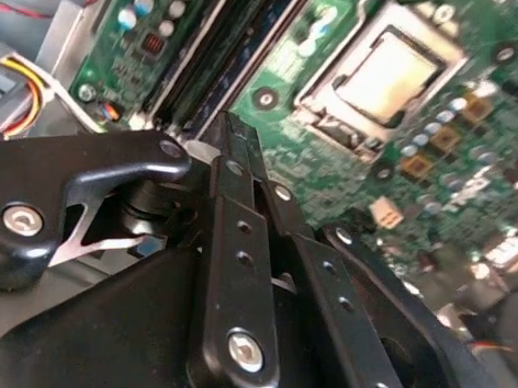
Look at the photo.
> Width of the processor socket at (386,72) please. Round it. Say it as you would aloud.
seven centimetres
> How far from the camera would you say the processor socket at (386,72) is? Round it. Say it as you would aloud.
nineteen centimetres
